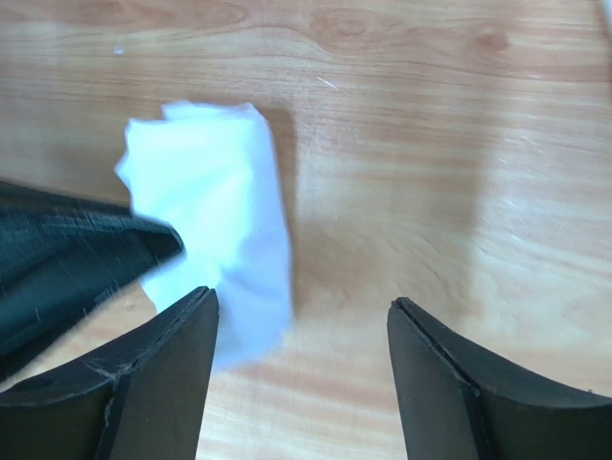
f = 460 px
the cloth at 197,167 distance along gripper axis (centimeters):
3.5
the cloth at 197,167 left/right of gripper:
left
